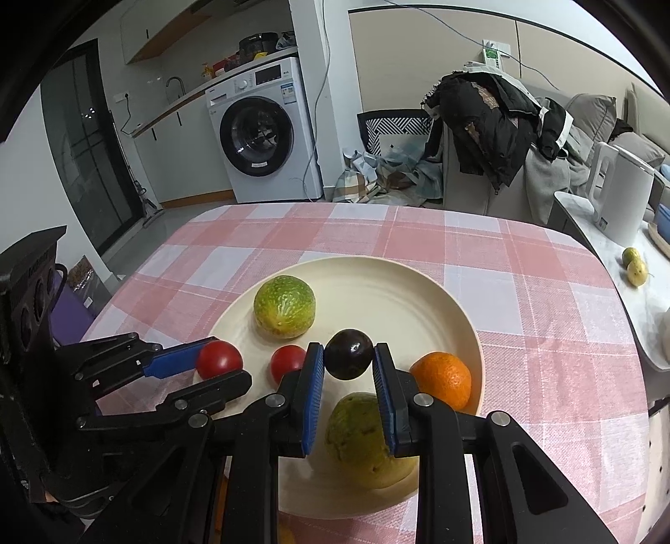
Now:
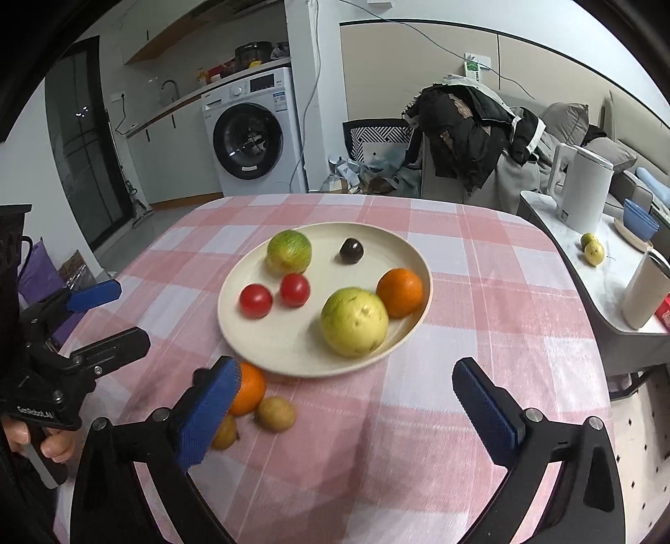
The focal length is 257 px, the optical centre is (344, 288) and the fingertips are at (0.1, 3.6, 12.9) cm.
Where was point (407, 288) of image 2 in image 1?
[453, 387]
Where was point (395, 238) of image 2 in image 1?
[430, 283]
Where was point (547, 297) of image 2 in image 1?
[608, 360]
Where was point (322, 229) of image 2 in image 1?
[331, 265]
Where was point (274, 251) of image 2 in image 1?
[262, 311]
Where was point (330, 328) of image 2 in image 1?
[339, 462]
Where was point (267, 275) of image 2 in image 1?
[257, 335]
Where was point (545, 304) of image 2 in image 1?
[607, 372]
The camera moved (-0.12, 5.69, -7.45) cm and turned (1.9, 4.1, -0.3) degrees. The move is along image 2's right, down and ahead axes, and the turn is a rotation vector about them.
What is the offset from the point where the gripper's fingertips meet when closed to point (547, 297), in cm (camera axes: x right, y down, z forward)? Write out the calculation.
Same point in image 1: (608, 360)
Lens distortion: too large to triangulate
Depth ≈ 20.8 cm
Right of the camera ≈ 21.4 cm
Down from the camera ≈ 0.9 cm
From the fingertips = (right, down, depth) − fingertips = (21.4, 0.9, 20.8) − (0.1, 3.6, 12.9) = (21.3, -2.7, 7.9) cm
Between the fingers? no
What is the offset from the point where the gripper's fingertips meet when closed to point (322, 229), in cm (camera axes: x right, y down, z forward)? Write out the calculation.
Same point in image 1: (331, 265)
Lens distortion: small
With the camera's turn undone = (331, 265) rotated by (-1.9, -4.1, 0.3) degrees = (313, 273)
Disparity in y = 273 − 229 = 44 px
Pixels from centre = 273 − 288 = -15 px
Depth = (focal length × move down − pixels from centre × move ahead) ÷ disparity = (257 × 5.69 − (-15) × (-7.45)) ÷ 44 = (1462.33 − 111.75) ÷ 44 = 1350.58 ÷ 44 = 30.7 cm
Right of the camera ≈ -2.7 cm
Down from the camera ≈ -7.3 cm
From the fingertips = (right, down, depth) − fingertips = (-2.7, -7.3, 30.7) − (0.1, 3.6, 12.9) = (-2.8, -10.9, 17.8) cm
Between the fingers? no
